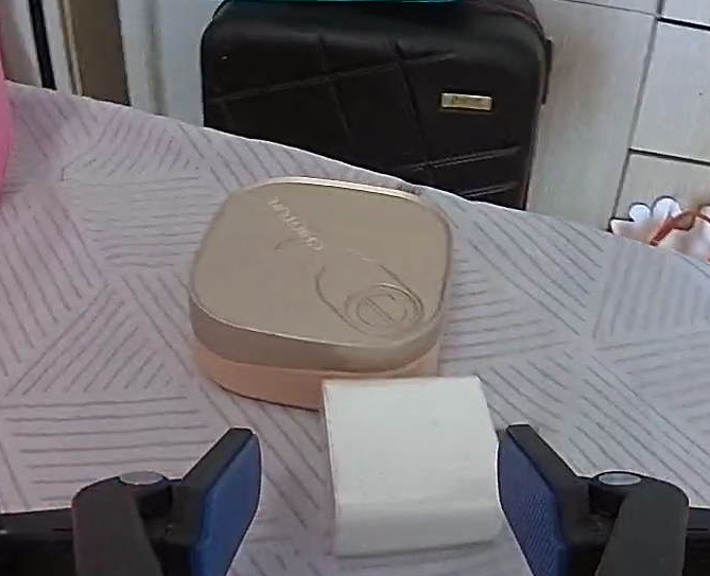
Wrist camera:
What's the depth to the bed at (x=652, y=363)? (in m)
0.232 metres from the camera.
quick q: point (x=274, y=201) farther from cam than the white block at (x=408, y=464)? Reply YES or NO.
YES.
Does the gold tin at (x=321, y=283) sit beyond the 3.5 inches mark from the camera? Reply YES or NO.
YES.
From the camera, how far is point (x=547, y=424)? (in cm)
I'd estimate 21.1 centimetres.
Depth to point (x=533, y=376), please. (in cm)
I'd estimate 22.6 centimetres.
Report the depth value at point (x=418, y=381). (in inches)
That's 7.8 inches.
